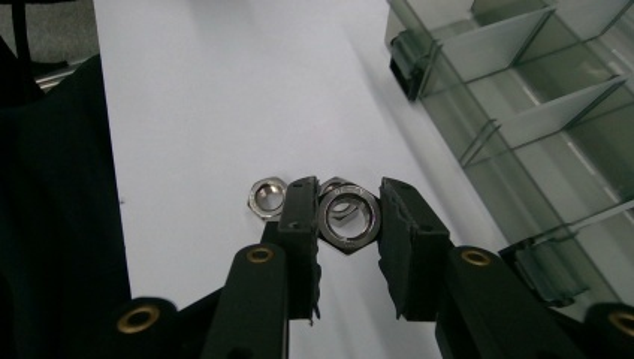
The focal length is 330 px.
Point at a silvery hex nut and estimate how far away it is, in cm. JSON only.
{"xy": [271, 184], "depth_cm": 16.6}
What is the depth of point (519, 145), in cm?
17.3
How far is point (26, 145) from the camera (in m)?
0.28
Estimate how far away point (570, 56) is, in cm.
15.7
